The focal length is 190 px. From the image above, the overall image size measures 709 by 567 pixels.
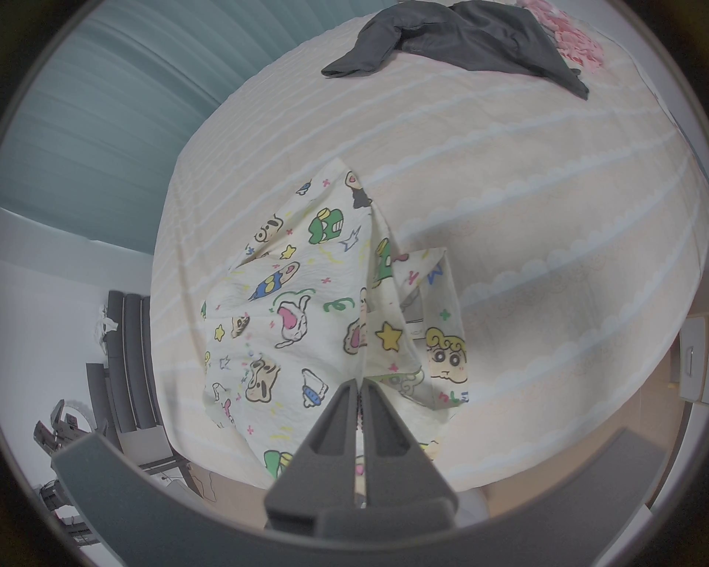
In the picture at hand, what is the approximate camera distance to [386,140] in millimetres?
200

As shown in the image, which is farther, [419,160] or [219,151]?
[219,151]

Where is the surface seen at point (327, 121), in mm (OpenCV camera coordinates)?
(-43, -261, 248)

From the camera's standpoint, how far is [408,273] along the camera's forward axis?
141mm

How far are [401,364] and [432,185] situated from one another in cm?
16.7

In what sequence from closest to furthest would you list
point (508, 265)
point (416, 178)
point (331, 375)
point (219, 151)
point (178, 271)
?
point (331, 375) → point (508, 265) → point (416, 178) → point (178, 271) → point (219, 151)

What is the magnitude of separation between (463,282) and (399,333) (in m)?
0.08

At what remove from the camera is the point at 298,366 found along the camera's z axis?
0.12m

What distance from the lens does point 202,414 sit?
0.25 m

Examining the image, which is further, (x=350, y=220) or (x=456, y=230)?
(x=350, y=220)

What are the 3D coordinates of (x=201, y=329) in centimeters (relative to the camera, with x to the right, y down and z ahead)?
(-27.1, 8.0, 27.8)

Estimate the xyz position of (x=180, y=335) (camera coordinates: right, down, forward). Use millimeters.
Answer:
(-374, 111, 314)

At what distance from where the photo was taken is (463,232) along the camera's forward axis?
15.4 centimetres

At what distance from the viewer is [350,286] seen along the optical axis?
0.13 m

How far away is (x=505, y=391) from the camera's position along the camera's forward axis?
0.387 feet

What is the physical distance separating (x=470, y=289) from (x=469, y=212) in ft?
0.23

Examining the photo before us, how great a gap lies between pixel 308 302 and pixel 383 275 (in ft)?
0.18

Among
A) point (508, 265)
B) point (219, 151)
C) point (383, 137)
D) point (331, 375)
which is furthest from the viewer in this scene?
point (219, 151)

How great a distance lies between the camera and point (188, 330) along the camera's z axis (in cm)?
29.9

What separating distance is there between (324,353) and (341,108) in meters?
0.35

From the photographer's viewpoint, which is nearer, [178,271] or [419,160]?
[419,160]

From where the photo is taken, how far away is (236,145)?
0.36 m

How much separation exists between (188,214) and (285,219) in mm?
440
